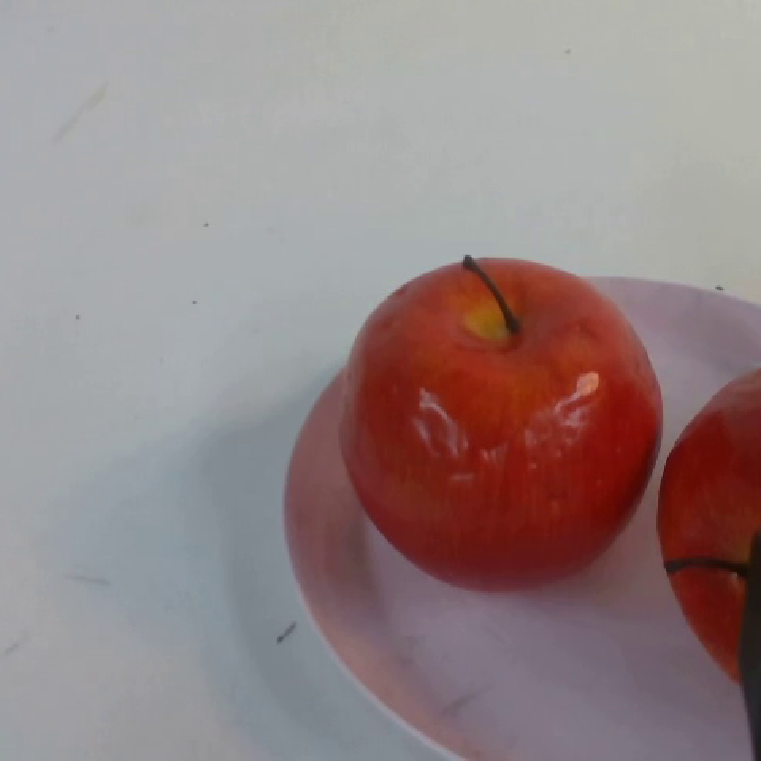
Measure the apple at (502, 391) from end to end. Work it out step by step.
True size ≈ 8.1 cm
Edge pixels: (485, 588), (515, 261)
Size in the image = √((515 - 485)² + (588 - 261)²) = 328 px
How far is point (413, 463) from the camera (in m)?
0.212
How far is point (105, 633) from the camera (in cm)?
24.0
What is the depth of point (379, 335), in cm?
22.3
